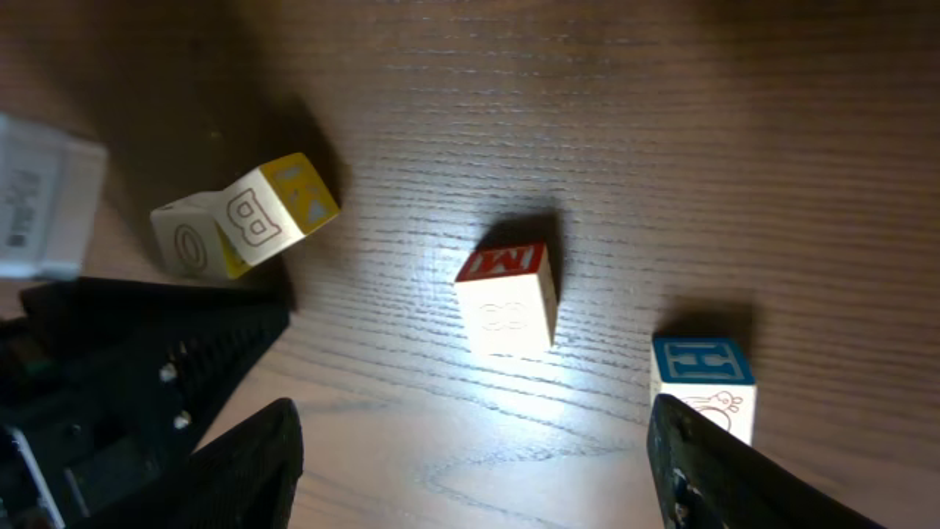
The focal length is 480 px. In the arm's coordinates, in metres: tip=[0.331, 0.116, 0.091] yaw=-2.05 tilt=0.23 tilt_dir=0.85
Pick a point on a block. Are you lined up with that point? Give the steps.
Block: at (504, 287)
Where the gripper would land: (514, 287)
Error right in the picture ≈ -0.004 m
Error up in the picture ≈ 0.000 m
Picture right, in the arm's axes = (cos(yaw), sin(yaw)) = (cos(-2.05), sin(-2.05)) = (-0.461, -0.887)
Picture up, in the arm's axes = (-sin(yaw), cos(yaw)) = (0.887, -0.461)
Move = error right * picture right + error up * picture up = -0.004 * (-0.461, -0.887) + 0.000 * (0.887, -0.461) = (0.002, 0.004) m
Goal = tip + move = (0.331, 0.116) + (0.002, 0.004) = (0.333, 0.120) m
Distance to move = sqrt(0.002^2 + 0.004^2) = 0.004 m
Lined up (within 0.02 m)? 0.004 < 0.02, so yes
